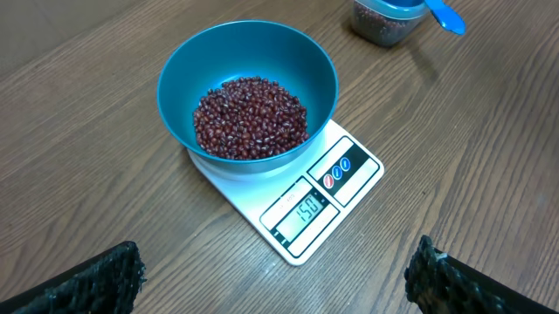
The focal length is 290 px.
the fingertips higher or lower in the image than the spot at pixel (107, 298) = higher
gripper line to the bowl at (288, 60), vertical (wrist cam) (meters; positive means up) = +0.03
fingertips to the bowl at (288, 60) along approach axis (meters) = 0.27
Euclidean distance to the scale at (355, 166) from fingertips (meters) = 0.24
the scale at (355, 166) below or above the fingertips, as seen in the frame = above
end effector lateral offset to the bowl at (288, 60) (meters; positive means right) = +0.01
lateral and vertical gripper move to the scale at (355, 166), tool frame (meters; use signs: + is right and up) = +0.08, -0.08
